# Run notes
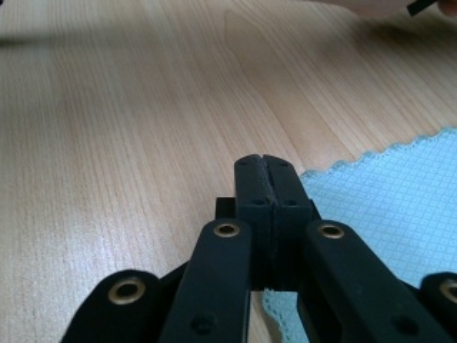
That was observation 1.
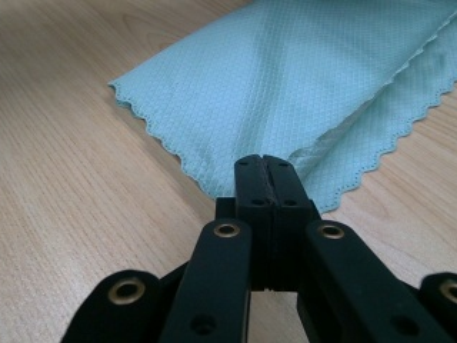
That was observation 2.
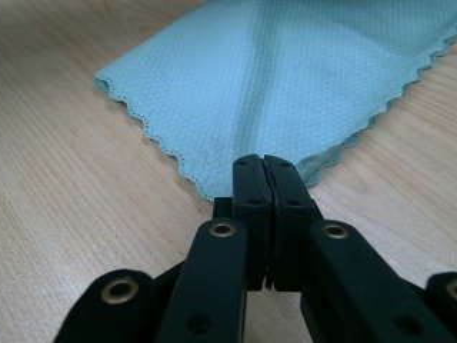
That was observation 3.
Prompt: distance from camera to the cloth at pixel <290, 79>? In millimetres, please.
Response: 153 mm.

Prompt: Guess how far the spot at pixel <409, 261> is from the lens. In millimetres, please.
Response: 103 mm.

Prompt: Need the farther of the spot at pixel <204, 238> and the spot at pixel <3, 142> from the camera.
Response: The spot at pixel <3, 142>.

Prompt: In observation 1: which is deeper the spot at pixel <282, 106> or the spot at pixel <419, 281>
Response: The spot at pixel <282, 106>.

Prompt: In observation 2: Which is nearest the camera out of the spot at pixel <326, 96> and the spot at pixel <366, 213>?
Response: The spot at pixel <366, 213>.

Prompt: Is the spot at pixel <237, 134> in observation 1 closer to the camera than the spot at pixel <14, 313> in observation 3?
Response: No.

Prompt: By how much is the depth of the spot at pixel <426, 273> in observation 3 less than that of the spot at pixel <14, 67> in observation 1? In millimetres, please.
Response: 60 mm.

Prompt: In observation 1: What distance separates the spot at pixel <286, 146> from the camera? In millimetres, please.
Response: 139 mm.

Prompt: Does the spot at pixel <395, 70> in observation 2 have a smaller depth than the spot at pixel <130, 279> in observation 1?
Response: No.

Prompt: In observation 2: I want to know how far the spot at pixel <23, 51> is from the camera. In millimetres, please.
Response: 190 mm.

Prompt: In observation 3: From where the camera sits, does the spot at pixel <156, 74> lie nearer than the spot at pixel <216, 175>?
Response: No.

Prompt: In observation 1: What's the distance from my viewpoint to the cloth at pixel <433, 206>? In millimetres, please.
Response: 125 mm.

